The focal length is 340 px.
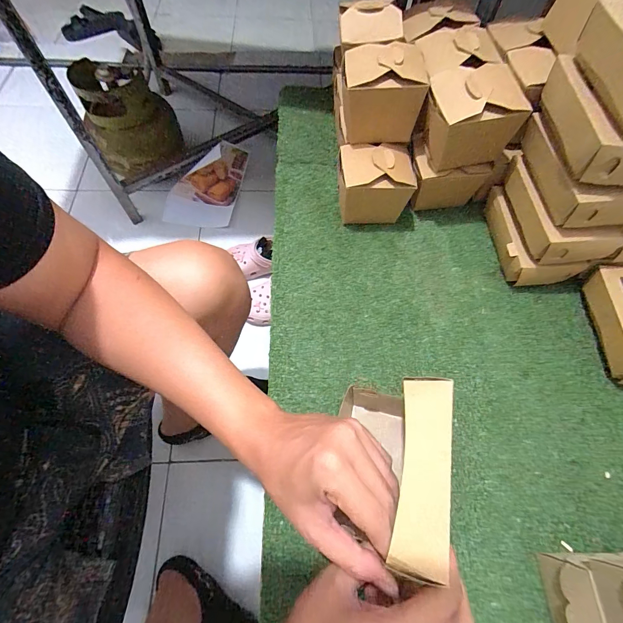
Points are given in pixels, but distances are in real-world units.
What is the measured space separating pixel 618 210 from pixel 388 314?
27.5cm

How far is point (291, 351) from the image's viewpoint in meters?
0.434

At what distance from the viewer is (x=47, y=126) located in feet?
5.175

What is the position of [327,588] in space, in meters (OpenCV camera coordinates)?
(0.012, 0.202, 0.247)

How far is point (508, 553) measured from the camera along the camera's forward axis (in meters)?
0.351

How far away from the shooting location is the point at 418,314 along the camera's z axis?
1.534 feet

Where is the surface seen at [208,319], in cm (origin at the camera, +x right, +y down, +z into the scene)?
(-12.4, 1.0, 40.6)

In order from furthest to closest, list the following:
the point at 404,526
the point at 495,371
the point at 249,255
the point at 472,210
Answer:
the point at 249,255
the point at 472,210
the point at 495,371
the point at 404,526

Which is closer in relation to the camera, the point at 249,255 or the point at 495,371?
the point at 495,371

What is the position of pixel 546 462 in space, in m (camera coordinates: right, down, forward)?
(0.269, 0.173, 0.389)

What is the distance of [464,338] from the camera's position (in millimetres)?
453

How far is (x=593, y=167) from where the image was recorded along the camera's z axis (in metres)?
0.338

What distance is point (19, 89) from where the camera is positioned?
4.822 feet

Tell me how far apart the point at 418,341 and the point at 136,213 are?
3.115ft

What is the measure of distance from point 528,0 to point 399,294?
22.27 inches

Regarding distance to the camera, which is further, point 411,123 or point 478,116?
point 411,123

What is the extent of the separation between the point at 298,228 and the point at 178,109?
1.148m

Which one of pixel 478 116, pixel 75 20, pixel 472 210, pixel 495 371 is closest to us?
pixel 478 116

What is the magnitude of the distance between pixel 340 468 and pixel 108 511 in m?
0.379

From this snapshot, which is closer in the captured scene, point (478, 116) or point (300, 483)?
point (300, 483)

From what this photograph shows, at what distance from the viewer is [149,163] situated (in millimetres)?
970

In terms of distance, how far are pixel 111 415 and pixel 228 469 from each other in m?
0.420

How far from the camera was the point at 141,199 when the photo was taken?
3.305 feet
